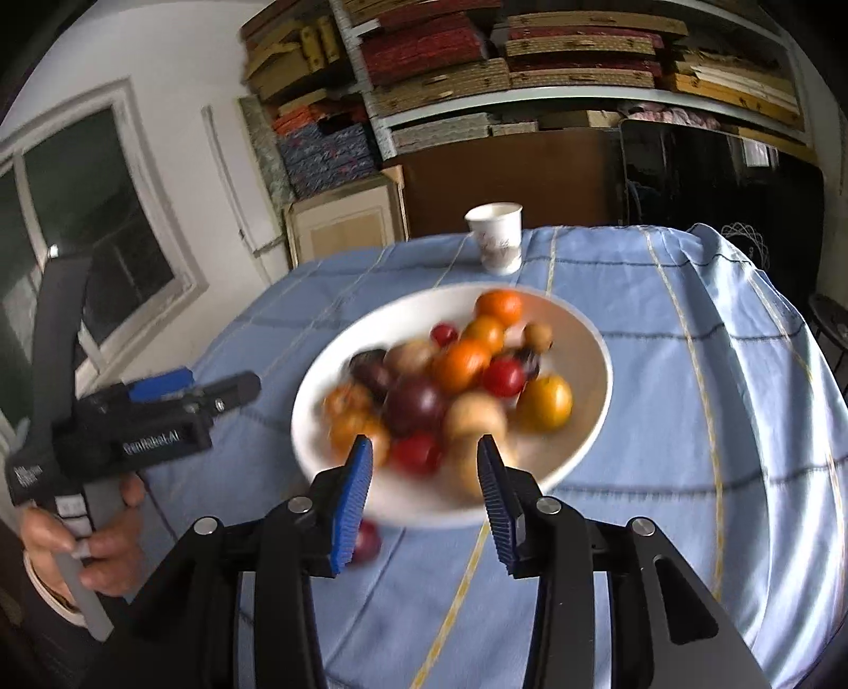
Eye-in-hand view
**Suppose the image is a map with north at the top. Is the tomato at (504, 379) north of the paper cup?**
no

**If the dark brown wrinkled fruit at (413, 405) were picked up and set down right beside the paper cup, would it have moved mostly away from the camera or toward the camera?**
away from the camera

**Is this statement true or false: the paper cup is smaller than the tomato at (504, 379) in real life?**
false

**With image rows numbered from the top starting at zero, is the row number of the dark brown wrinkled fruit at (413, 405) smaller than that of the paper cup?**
no

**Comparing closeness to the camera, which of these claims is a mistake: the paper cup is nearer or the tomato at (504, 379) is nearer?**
the paper cup is nearer

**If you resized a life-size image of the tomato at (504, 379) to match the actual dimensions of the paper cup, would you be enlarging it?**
yes

